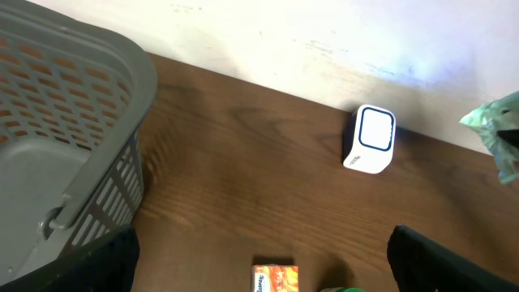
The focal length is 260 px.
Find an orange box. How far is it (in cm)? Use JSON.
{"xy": [274, 278], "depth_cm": 40.3}
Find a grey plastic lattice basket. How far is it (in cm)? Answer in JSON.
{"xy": [78, 78], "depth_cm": 29.7}
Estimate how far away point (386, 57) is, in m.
0.509
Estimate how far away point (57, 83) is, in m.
0.307
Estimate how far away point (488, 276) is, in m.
0.061
